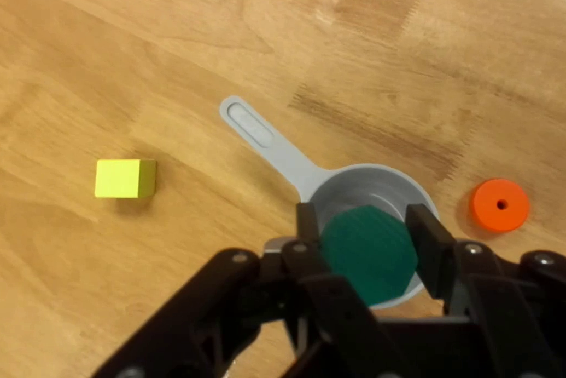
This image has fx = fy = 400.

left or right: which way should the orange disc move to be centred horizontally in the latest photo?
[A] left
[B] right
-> [A]
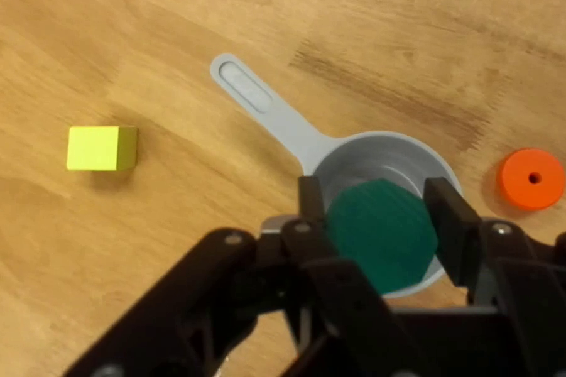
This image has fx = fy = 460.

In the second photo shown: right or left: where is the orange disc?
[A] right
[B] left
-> [A]
